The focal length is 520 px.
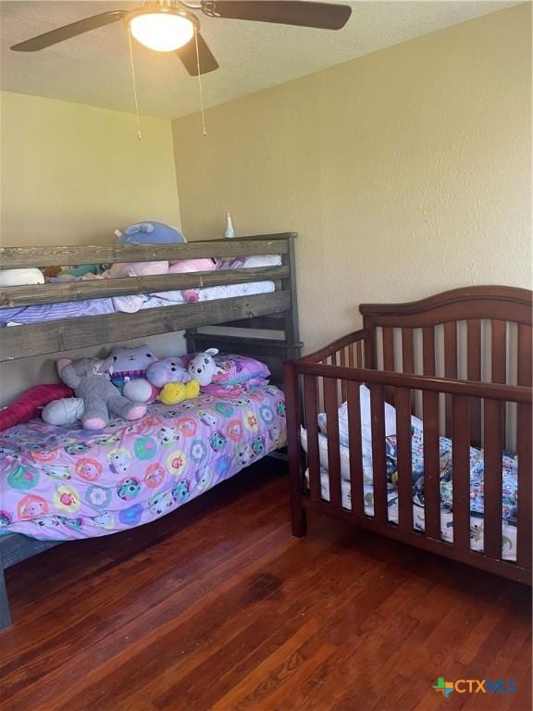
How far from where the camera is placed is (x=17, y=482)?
1.91 meters

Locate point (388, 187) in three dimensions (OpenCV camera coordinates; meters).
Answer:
(0.59, -0.82, 2.54)

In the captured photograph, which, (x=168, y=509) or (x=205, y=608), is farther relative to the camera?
(x=168, y=509)

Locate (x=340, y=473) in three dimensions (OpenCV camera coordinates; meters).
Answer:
(0.30, 0.49, 2.16)

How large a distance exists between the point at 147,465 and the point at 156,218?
5.97 ft

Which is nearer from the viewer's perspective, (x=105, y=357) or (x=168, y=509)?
(x=168, y=509)

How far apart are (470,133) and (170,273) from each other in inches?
56.5

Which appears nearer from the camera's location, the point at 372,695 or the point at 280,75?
the point at 372,695

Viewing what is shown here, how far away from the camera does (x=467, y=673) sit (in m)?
1.53

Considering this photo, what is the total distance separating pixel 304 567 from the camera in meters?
2.09

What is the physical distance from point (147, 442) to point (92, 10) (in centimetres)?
166

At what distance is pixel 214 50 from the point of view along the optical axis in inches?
89.3

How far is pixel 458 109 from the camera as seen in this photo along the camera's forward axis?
226 centimetres

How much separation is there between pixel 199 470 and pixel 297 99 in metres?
1.99

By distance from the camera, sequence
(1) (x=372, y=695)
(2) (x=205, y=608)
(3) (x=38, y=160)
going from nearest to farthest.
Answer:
1. (1) (x=372, y=695)
2. (2) (x=205, y=608)
3. (3) (x=38, y=160)

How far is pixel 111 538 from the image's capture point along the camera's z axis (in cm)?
242

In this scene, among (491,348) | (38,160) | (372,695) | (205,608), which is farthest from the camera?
(38,160)

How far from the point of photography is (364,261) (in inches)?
106

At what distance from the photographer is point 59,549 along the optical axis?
2348mm

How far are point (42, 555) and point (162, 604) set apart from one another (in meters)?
0.71

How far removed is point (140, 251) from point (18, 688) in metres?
1.60

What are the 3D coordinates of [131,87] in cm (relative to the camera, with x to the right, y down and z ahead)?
(-70, -139, 270)

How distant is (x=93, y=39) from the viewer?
2.07 metres
